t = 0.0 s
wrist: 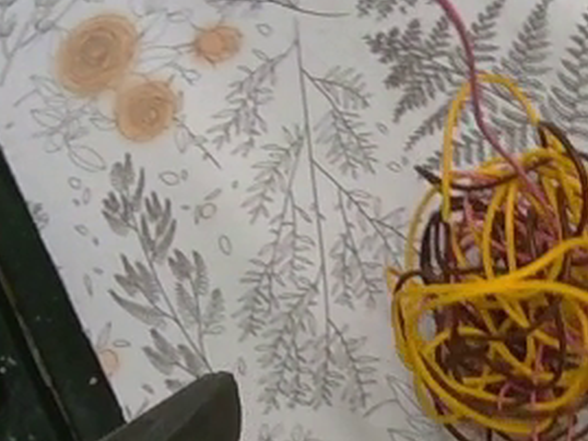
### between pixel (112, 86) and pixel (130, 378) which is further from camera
pixel (112, 86)

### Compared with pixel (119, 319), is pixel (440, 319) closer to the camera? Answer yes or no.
Yes.

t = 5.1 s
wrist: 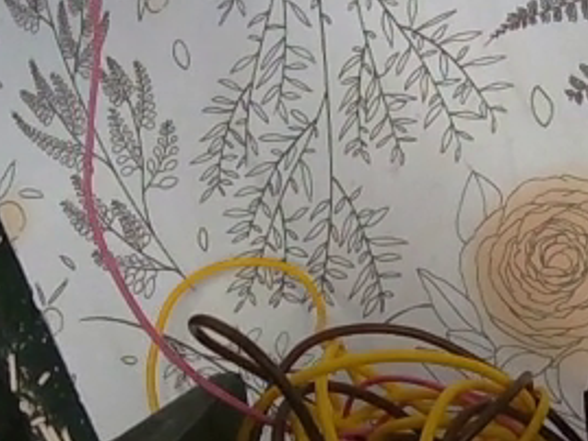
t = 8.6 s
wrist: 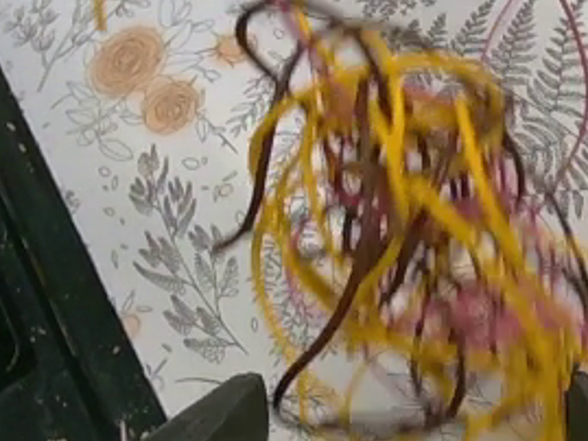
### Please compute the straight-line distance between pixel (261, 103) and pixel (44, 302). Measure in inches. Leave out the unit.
4.9

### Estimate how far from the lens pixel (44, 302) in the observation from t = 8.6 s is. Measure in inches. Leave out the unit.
15.0

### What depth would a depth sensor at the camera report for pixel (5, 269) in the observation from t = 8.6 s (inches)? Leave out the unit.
15.6

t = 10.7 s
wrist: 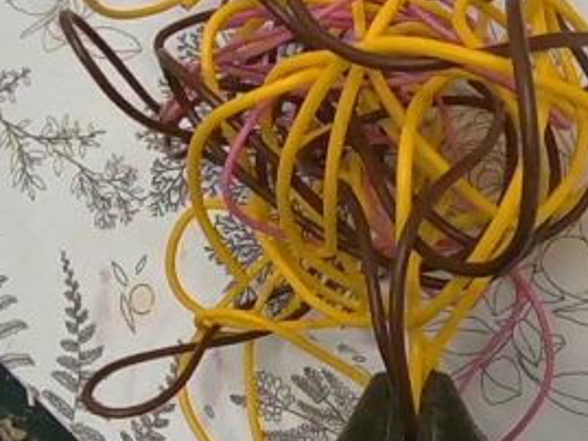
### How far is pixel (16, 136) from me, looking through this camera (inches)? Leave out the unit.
9.6

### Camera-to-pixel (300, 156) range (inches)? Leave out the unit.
6.0

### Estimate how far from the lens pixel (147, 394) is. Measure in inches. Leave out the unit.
8.3

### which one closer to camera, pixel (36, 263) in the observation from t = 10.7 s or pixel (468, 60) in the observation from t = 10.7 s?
pixel (468, 60) in the observation from t = 10.7 s

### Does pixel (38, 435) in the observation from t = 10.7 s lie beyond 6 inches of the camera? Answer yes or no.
Yes.

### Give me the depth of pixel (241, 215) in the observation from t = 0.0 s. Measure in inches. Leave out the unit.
12.8

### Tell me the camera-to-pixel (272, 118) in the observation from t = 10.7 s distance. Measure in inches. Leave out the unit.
6.1

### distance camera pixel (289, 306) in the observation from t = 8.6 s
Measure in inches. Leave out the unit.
12.8

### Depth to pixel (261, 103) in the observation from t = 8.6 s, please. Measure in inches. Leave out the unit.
14.8

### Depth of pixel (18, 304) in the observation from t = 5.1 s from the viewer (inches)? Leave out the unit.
9.2

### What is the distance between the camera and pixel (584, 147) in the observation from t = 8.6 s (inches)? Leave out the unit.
12.1

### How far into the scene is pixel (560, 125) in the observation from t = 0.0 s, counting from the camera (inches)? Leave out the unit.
11.4

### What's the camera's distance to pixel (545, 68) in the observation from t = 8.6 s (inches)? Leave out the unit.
13.0

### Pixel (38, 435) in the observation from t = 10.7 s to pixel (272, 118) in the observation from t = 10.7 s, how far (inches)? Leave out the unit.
4.9

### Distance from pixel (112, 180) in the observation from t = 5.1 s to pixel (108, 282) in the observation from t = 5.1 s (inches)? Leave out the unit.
1.0

